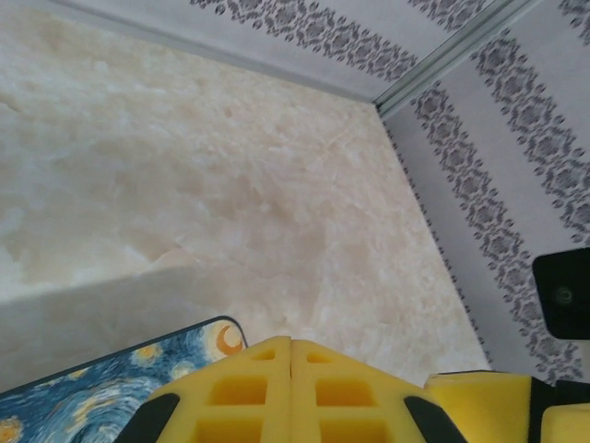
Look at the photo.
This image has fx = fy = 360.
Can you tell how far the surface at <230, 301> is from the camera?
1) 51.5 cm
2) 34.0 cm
2
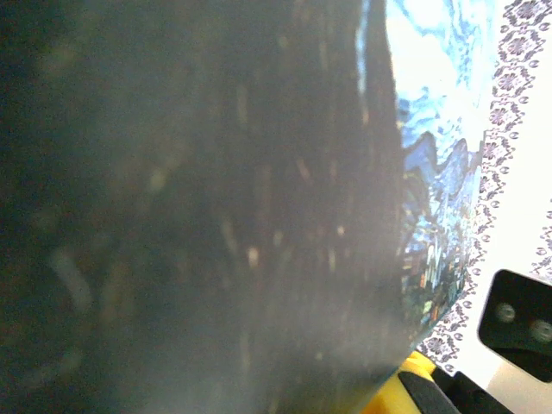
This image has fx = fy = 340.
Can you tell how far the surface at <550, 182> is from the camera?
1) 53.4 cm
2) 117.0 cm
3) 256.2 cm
1
